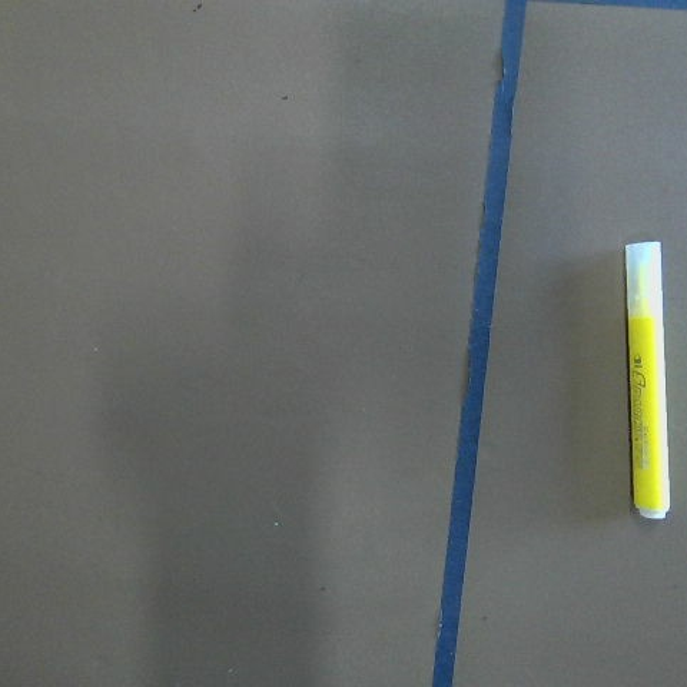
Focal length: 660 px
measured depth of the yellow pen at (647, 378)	31.6 cm
